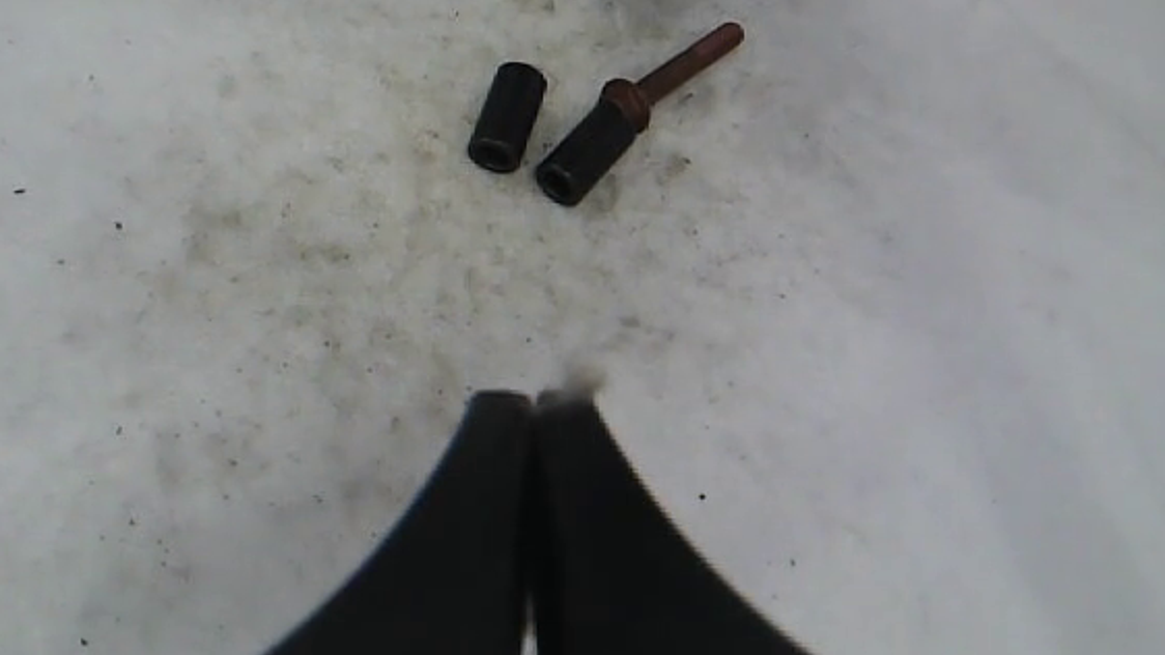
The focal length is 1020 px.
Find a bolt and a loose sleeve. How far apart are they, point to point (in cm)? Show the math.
Bolt: pixel (593, 152), depth ~ 32.8 cm
Loose sleeve: pixel (506, 119), depth ~ 32.4 cm
Offset across the image ~ 3.0 cm
Depth offset = 32.8 - 32.4 = 0.4 cm
Total distance = sqrt(offset across the image**2 + depth offset**2) = sqrt(3.0**2 + 0.4**2) = 3.0 cm
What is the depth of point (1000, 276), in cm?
36.7
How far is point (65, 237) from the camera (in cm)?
28.5
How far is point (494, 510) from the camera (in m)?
0.09
